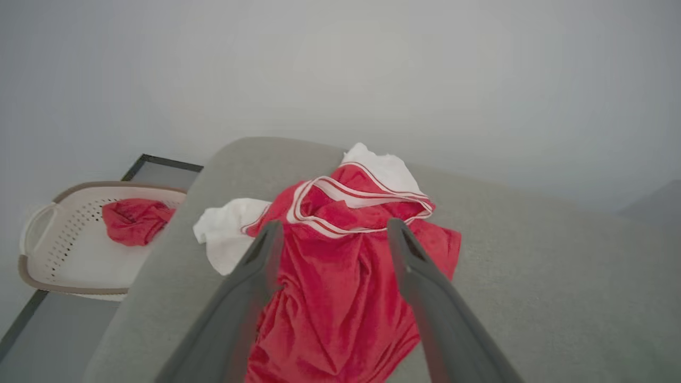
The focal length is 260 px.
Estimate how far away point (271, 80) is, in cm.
50.9
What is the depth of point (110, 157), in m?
0.715
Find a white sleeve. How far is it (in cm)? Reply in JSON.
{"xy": [221, 225], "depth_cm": 30.1}
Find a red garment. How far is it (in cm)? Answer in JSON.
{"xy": [135, 217], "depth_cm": 57.0}
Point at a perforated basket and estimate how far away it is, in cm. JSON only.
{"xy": [74, 262], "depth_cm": 52.7}
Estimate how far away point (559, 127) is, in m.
0.514
